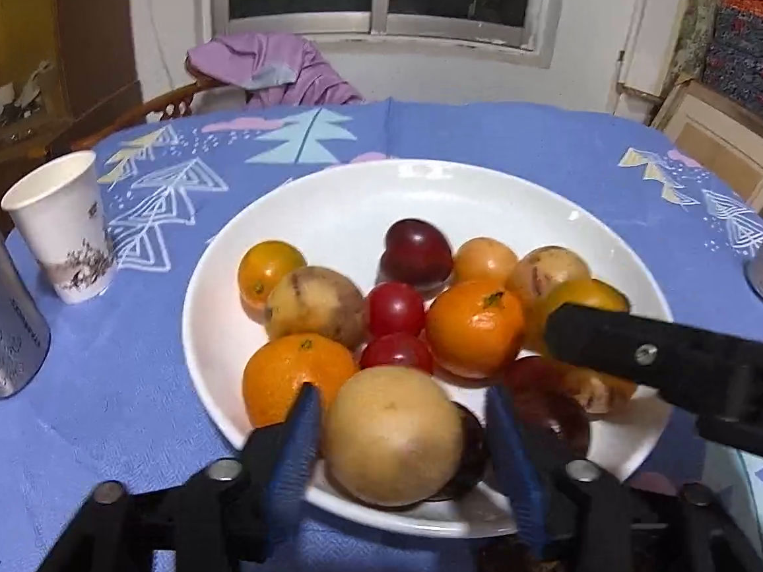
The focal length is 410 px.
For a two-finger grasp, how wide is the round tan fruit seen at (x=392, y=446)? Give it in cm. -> 4.1 cm
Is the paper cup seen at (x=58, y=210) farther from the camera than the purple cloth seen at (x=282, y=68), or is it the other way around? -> the purple cloth
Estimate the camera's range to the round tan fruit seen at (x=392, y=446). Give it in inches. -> 4.1 in
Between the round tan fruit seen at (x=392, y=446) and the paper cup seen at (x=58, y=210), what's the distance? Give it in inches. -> 8.9 in
